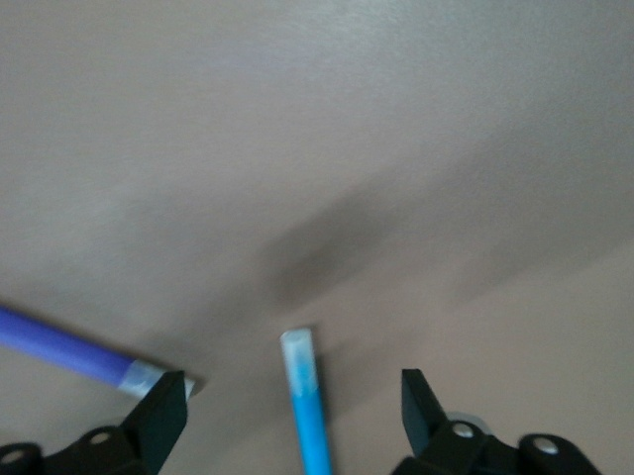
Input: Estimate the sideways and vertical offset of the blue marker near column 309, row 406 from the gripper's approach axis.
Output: Right by 0.6 centimeters, down by 3.7 centimeters.
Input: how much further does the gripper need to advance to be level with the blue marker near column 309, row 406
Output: About 4.2 centimeters.
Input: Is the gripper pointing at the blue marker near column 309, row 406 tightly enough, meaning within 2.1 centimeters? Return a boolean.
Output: False
